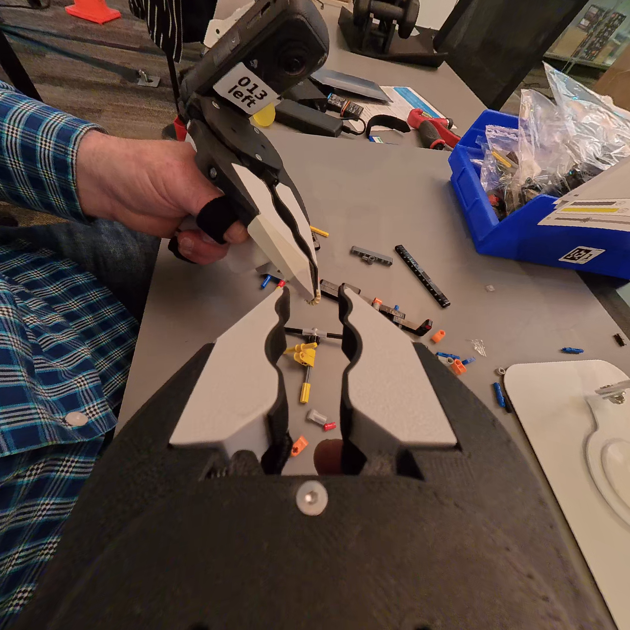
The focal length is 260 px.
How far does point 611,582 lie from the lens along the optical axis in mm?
199

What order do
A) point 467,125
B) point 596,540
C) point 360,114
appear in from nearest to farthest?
point 596,540
point 360,114
point 467,125

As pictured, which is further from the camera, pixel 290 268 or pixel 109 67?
pixel 109 67

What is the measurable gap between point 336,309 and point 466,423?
22.7 centimetres

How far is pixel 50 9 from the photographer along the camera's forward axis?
86.44 inches

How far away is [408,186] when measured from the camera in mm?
442

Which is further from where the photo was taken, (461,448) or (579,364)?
(579,364)

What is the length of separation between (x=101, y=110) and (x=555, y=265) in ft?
7.802

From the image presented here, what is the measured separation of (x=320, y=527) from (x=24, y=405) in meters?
0.191

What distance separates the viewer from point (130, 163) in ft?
0.631

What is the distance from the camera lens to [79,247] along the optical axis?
0.289 meters

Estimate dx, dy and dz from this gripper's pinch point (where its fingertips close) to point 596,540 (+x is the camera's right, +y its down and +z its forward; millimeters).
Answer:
(225, 195, 59)

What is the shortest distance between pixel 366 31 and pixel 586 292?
0.911 m

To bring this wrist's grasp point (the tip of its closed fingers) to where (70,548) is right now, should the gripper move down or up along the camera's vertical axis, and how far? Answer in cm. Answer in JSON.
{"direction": "down", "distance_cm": 5.6}

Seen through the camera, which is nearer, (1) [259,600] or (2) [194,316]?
(1) [259,600]

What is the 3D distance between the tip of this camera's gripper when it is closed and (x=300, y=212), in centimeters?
9.6

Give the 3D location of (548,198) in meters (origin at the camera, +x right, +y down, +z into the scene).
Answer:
(0.254, -0.127, 0.288)

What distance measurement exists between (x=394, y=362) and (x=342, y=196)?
37.0 cm

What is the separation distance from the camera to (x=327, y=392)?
243mm

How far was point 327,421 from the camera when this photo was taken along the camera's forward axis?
0.230 m

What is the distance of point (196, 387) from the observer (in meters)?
0.076

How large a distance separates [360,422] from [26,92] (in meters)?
0.771

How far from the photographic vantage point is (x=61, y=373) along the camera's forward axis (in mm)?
185

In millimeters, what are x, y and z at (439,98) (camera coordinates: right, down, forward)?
(342, -593, 725)

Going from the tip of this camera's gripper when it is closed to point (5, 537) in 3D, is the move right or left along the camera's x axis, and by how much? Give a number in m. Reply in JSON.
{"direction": "left", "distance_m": 0.175}

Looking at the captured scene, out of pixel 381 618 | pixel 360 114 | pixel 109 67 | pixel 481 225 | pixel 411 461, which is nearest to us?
pixel 381 618

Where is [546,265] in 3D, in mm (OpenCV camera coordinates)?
(344, -73, 393)
